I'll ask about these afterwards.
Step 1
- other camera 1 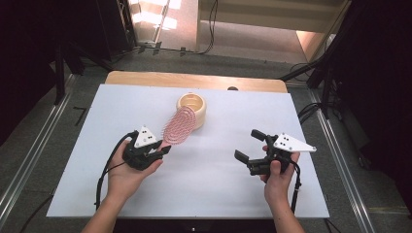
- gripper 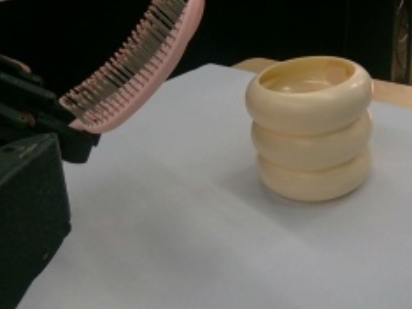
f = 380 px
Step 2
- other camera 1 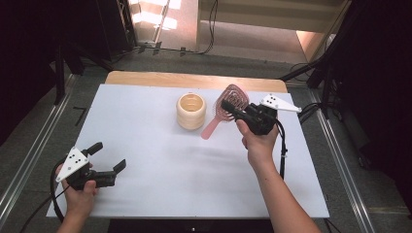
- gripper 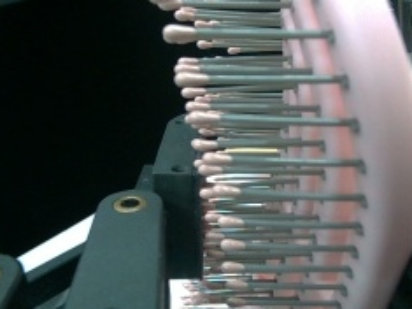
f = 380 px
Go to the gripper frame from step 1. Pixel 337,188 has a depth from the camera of 30.7 cm.
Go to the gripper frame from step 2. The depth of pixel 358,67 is 5.6 cm.
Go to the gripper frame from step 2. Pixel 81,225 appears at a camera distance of 56.3 cm.
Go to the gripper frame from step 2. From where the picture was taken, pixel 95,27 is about 112.5 cm away.
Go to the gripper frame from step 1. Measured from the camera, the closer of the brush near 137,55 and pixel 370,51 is the brush near 137,55.
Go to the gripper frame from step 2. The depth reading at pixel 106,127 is 120.7 cm.
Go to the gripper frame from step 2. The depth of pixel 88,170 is 121.4 cm.
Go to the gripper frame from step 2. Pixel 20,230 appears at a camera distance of 116.5 cm.
